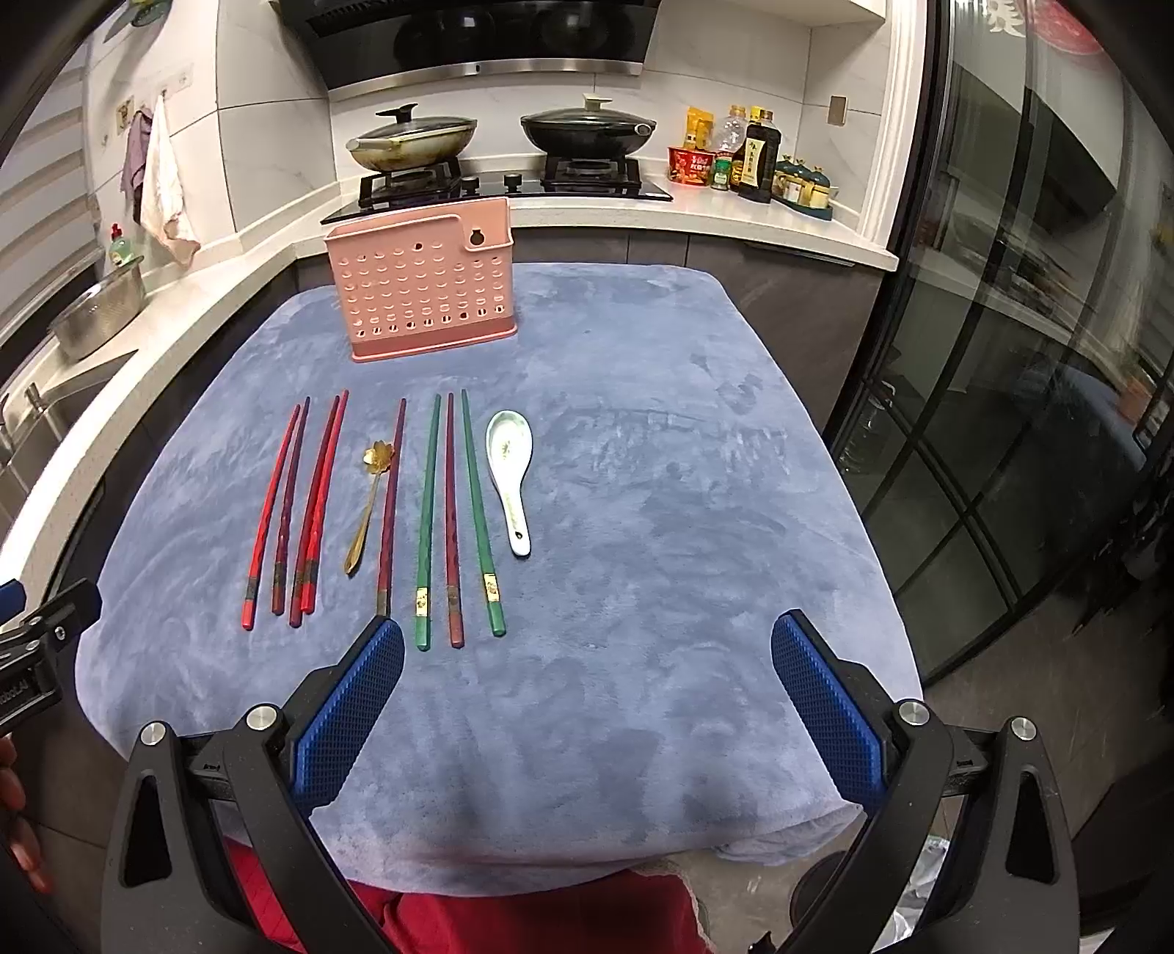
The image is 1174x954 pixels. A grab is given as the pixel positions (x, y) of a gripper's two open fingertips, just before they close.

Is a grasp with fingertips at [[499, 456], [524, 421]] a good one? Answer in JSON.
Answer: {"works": false, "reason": "finger_hits_object"}

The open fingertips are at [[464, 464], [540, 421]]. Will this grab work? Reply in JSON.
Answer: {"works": true}

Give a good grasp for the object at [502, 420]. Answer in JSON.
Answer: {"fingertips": [[475, 451], [542, 440]]}

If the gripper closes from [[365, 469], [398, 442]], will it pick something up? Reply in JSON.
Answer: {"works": true}

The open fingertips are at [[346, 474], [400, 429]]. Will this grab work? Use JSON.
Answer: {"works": false, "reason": "slips"}

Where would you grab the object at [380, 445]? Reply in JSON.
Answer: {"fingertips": [[365, 469], [399, 441]]}

